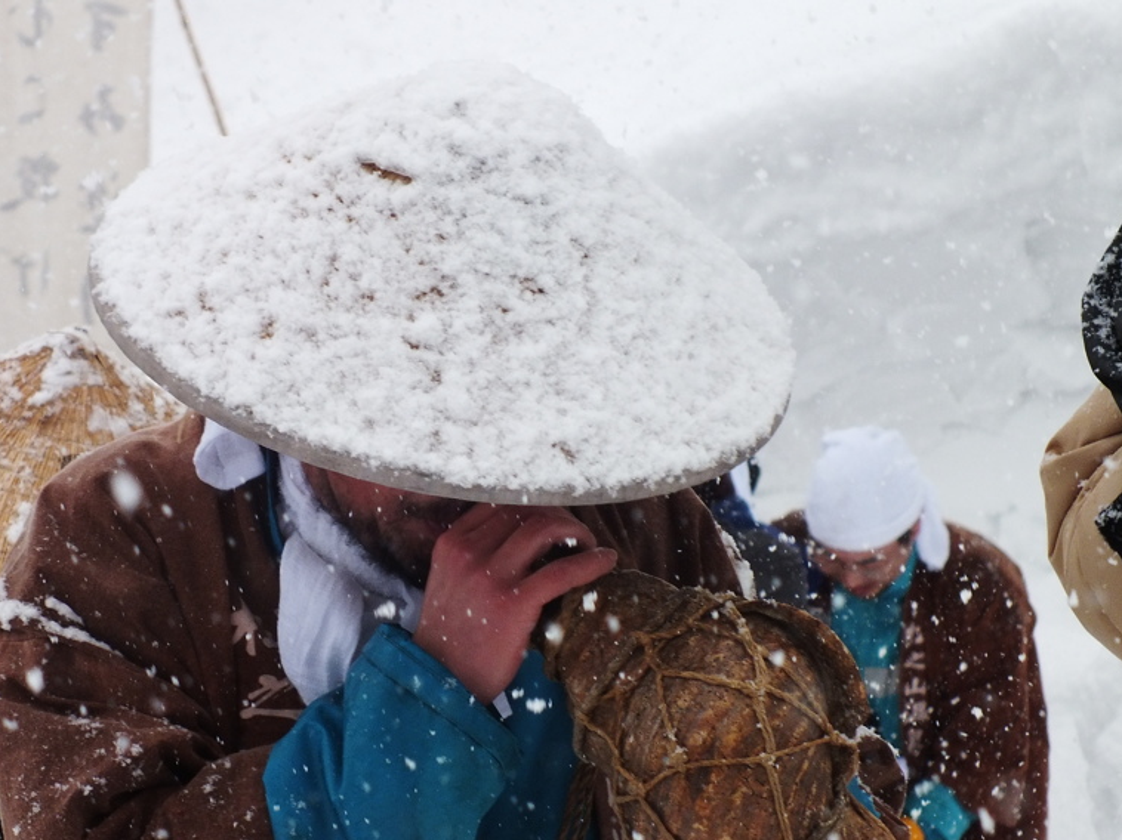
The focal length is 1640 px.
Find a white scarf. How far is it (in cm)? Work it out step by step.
Pixel: (313, 570)
Edge pixels: (210, 422), (358, 648)
Size in pixels = sqrt((358 - 210)^2 + (648 - 422)^2) = 270 px
Actual size: about 19.9 cm
Distance from the camera = focal length * actual size / size in pixels = 1640 * 19.9 / 270 = 120.9 cm
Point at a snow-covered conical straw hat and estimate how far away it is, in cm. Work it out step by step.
Pixel: (443, 300)
Edge pixels: (98, 234), (789, 367)
Size in pixels = sqrt((789 - 98)^2 + (367 - 234)^2) = 704 px
Actual size: about 45.2 cm
Distance from the camera = focal length * actual size / size in pixels = 1640 * 45.2 / 704 = 105.3 cm
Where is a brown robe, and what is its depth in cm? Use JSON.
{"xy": [197, 732], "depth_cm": 119.4}
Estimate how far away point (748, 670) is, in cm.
107.4
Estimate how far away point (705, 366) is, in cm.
107.9
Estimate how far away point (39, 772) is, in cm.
109.5
